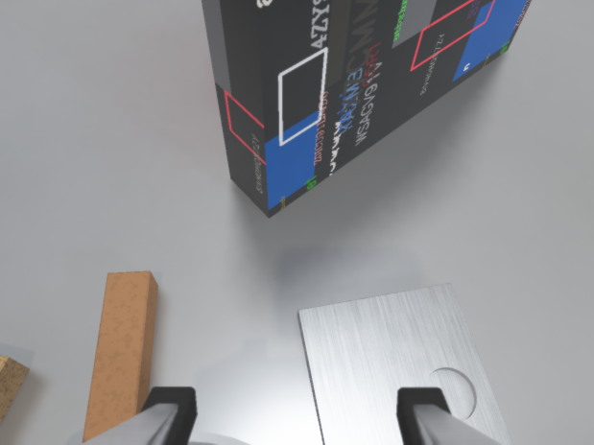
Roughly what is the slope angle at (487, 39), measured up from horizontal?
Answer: About 90 deg
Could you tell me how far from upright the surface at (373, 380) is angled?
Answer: About 90 deg
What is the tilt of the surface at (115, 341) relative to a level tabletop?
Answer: About 0 deg
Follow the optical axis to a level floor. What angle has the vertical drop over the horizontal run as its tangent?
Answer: About 59 deg
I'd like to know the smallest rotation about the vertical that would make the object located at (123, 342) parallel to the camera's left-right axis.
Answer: About 86 deg
